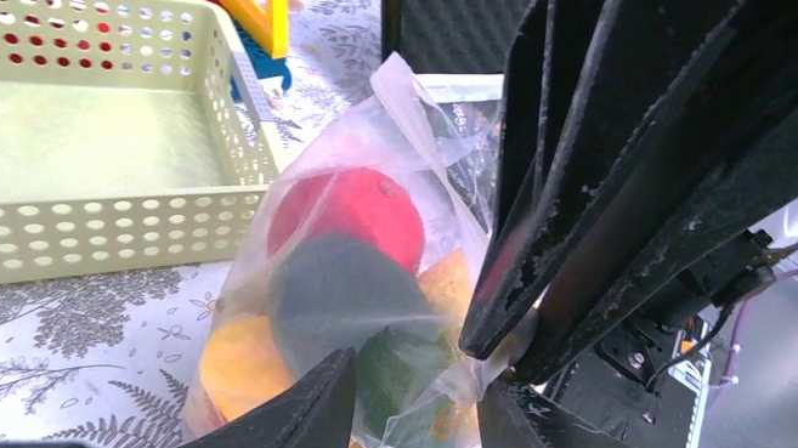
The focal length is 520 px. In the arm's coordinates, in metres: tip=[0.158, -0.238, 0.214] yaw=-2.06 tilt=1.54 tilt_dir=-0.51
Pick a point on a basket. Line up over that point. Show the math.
Basket: at (88, 169)
Spot straight below the gripper: (413, 362)
Offset right in the picture: about -0.188 m
Offset up in the picture: about 0.235 m
Picture right, in the arm's axes = (cos(yaw), sin(yaw)) = (cos(-2.06), sin(-2.06)) = (-0.470, -0.883)
Picture up, in the arm's axes = (-sin(yaw), cos(yaw)) = (0.883, -0.470)
Move = offset right * picture right + offset up * picture up = -0.188 * (-0.470, -0.883) + 0.235 * (0.883, -0.470) = (0.296, 0.056) m
Goal = tip + move = (0.158, -0.238) + (0.296, 0.056) = (0.454, -0.182) m
Length of the move = sqrt(0.296^2 + 0.056^2) = 0.301 m
Lined up to begin with (within 0.02 m)? 0.301 >= 0.02, so no
